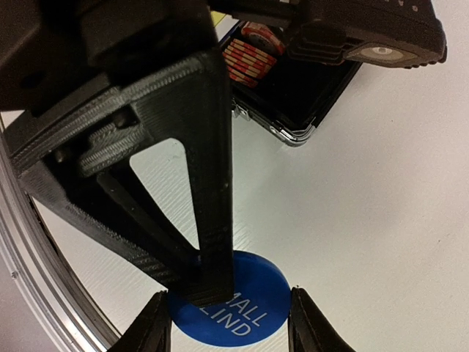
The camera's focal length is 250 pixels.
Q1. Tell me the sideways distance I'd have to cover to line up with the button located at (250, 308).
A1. Right: 9 mm.

